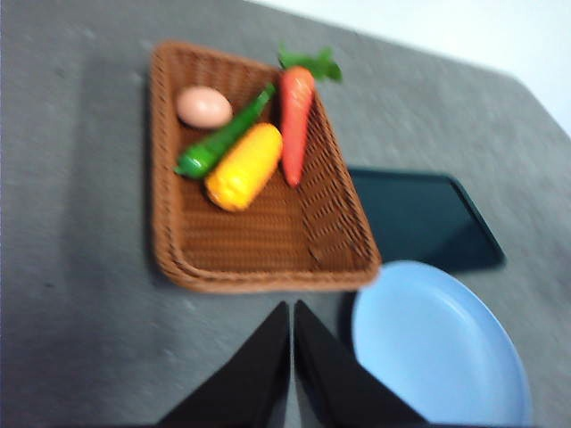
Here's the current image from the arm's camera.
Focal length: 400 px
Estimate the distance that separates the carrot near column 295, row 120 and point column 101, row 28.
Looks like 27.6 cm.
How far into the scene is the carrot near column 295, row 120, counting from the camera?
46.3 cm, roughly.
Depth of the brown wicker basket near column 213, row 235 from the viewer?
38.0 cm from the camera.
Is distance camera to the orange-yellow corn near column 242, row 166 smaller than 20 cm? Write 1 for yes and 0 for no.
0
